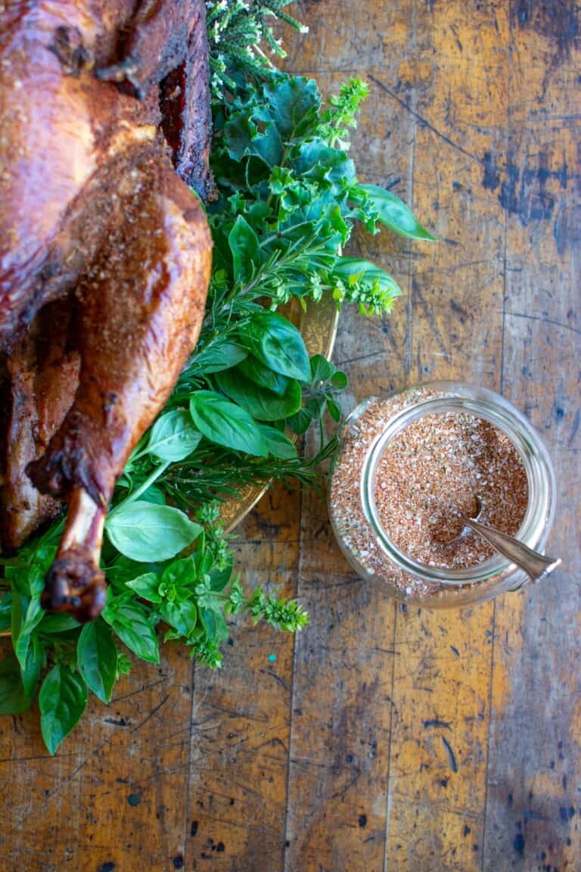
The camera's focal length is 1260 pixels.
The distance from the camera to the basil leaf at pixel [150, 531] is 0.536 meters.
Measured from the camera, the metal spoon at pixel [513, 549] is 0.546 meters away.
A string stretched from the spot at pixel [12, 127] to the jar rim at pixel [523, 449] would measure 0.268 meters.
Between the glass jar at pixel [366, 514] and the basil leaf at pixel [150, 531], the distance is 0.100 meters.
